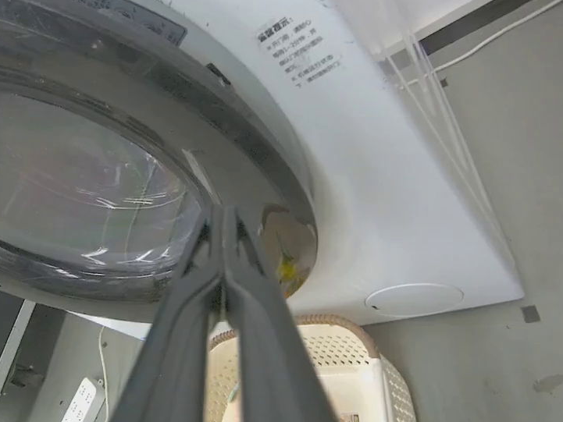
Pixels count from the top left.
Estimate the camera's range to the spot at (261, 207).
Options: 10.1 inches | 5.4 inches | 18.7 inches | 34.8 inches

10.1 inches

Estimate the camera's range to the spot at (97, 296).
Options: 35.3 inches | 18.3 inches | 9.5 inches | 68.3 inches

18.3 inches

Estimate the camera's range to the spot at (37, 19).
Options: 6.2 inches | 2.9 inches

6.2 inches

